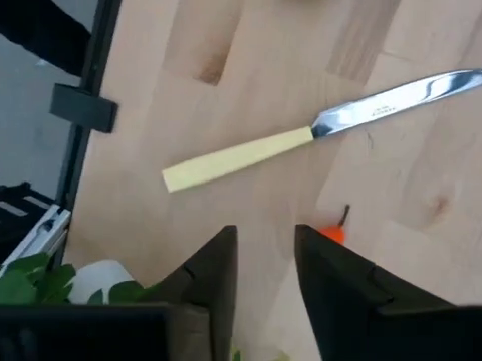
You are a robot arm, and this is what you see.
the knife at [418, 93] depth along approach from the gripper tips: 11.0 cm.
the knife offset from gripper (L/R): 10.3 cm to the right.
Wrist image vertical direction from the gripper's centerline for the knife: Up.
